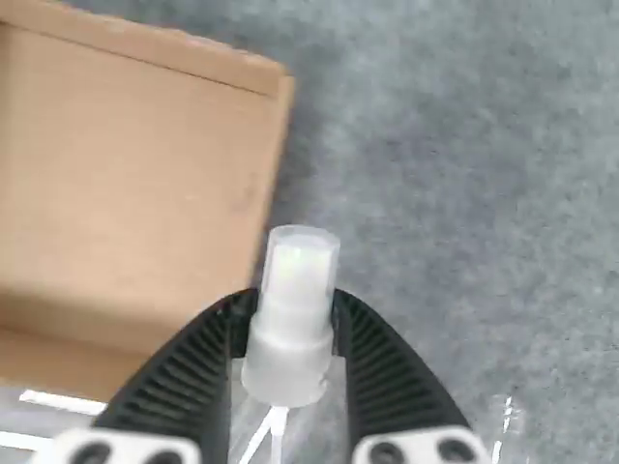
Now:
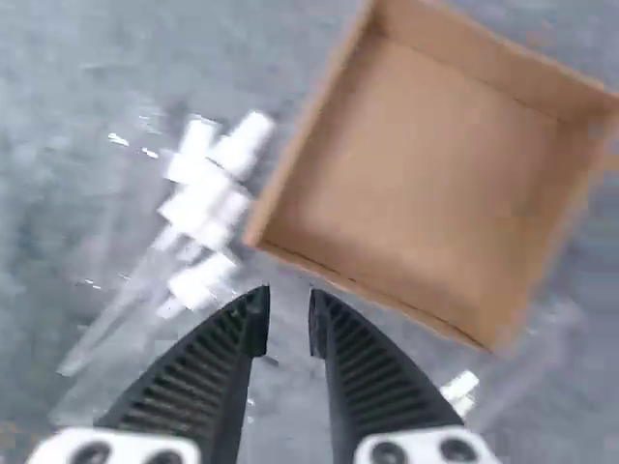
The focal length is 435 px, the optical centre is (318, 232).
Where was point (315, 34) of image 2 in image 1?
out of view
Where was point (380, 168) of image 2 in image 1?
[89, 204]
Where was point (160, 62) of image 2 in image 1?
out of view
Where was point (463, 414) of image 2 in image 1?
[278, 453]
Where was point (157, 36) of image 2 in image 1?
out of view
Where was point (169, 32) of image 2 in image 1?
out of view
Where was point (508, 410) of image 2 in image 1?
[326, 433]
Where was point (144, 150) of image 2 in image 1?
out of view
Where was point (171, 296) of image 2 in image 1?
out of view
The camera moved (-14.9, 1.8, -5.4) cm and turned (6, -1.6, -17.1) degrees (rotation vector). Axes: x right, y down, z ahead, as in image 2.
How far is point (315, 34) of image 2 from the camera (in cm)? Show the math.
In image 1: out of view, so can't triangulate
Estimated depth ≈ 28.6 cm
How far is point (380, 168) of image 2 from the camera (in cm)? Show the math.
In image 1: (89, 204)
Lens distortion: small
Corrected for the turn = (89, 204) rotated by (-6, 1.6, 17.1) degrees = (117, 186)
Parallax in x = 117 - 380 = -263 px
Pixels from centre = 117 - 318 = -201 px
Depth = (focal length * move right - pixels from centre * move ahead) / parallax = (435 * (-14.9) - (-201) * (-5.4)) / (-263) = (-6481.5 - 1085.4) / (-263) = -7566.9 / (-263) = 28.8 cm
